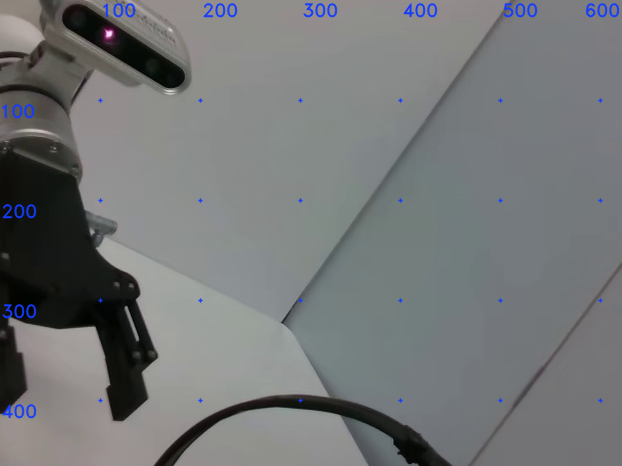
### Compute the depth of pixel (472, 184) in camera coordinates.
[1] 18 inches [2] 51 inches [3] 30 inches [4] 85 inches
[3]

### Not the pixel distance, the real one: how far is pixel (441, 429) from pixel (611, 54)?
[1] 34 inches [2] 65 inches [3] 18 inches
[3]

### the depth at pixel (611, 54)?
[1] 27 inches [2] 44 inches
[1]

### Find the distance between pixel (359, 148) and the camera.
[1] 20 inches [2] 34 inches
[2]

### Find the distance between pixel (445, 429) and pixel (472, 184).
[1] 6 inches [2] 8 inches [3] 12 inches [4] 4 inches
[3]

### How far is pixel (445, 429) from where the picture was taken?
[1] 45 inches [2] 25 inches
[2]

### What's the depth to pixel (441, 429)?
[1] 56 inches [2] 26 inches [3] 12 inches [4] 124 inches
[2]

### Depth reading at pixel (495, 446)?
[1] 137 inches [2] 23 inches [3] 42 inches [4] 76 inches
[2]

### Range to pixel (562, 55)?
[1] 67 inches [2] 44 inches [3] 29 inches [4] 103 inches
[3]

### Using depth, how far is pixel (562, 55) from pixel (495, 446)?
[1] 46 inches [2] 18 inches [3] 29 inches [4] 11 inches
[2]

